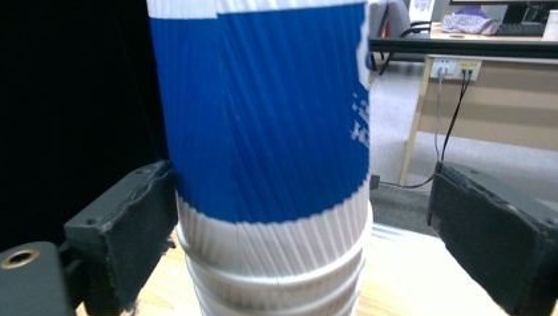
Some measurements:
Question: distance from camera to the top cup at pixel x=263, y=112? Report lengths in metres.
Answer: 0.073 m

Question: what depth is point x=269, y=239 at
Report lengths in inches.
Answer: 2.9 in

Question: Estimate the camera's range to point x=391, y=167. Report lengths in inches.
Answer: 67.7 in

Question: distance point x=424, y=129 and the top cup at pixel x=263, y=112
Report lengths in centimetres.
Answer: 146.0 cm

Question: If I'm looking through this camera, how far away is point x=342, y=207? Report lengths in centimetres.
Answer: 9.1 cm

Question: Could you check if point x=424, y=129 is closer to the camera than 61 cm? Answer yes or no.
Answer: No

